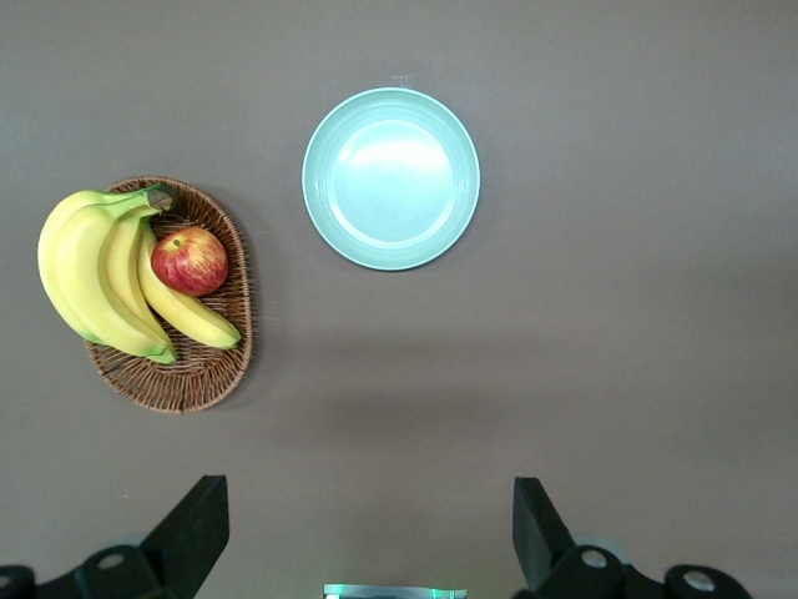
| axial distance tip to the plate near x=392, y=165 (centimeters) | 40.4 |
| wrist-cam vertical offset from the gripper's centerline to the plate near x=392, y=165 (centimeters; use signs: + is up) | 18.6 |
